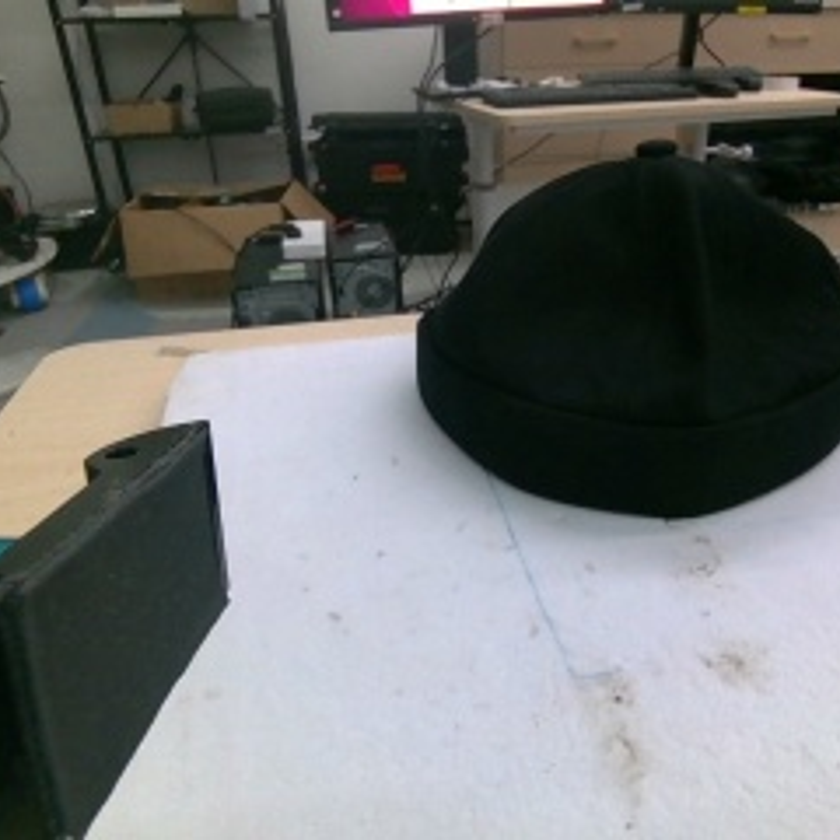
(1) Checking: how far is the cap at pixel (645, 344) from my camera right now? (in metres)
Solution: 0.267 m.
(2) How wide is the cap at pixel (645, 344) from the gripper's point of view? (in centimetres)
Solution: 15.2 cm.
